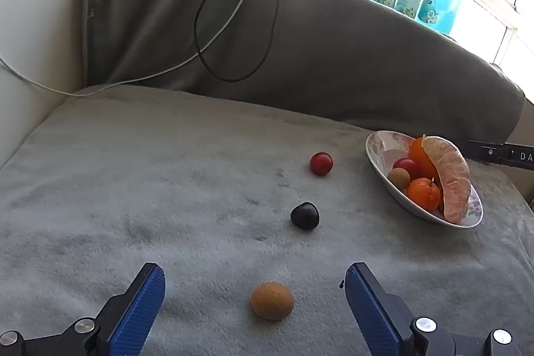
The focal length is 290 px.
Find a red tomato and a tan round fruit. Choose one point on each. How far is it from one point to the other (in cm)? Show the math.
Red tomato: pixel (408, 164), depth ≈ 31.8 cm
Tan round fruit: pixel (272, 300), depth ≈ 17.1 cm
Gap in the image plane ≈ 20.2 cm
Depth gap = 31.8 - 17.1 = 14.7 cm
Total distance = √(gap in the image plane² + depth gap²) = √(20.2² + 14.7²) = 25.0 cm
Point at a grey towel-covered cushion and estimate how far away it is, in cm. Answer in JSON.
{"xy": [128, 177], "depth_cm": 24.6}
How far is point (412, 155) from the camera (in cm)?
33.5
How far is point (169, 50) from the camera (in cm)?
36.3
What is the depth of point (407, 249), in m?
0.252
